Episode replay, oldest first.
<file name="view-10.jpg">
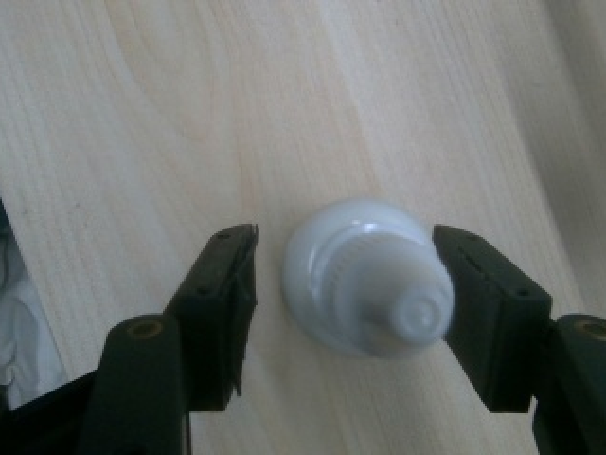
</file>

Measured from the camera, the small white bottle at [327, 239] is 0.113 m away.
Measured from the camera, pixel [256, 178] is 0.126 m away.
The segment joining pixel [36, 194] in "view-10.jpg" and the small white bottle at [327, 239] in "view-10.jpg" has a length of 0.089 m.
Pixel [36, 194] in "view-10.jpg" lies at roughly 0.124 m from the camera.
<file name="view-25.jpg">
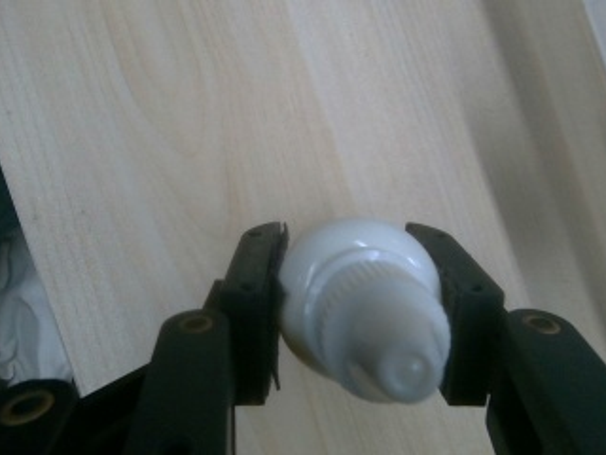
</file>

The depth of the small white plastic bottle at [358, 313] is 0.067 m.
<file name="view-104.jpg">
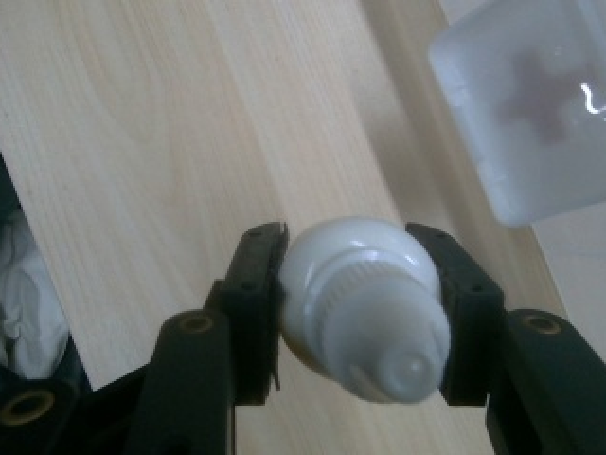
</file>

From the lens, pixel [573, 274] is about 0.195 m away.
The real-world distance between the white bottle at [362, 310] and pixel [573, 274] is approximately 0.175 m.
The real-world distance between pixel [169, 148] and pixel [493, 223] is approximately 0.154 m.
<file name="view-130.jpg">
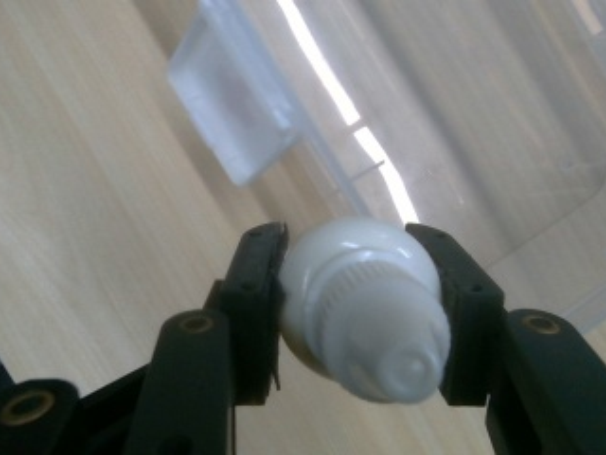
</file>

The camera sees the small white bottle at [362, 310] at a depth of 0.067 m.
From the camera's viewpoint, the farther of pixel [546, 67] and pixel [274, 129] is pixel [546, 67].
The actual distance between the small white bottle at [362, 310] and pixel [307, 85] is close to 0.215 m.
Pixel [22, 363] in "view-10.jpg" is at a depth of 0.211 m.
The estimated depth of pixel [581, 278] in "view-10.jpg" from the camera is 0.129 m.
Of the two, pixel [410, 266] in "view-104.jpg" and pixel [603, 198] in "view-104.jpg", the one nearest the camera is pixel [410, 266] in "view-104.jpg".
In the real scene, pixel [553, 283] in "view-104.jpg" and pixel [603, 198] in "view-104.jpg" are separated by 0.091 m, point to point.
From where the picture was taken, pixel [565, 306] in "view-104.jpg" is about 0.195 m away.
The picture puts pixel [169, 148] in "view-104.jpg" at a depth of 0.187 m.
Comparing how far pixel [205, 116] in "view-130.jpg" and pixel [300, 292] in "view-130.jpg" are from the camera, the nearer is pixel [300, 292] in "view-130.jpg".
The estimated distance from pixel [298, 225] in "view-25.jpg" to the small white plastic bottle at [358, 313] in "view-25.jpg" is 0.080 m.
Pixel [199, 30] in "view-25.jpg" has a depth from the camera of 0.142 m.
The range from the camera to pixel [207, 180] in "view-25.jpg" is 0.143 m.
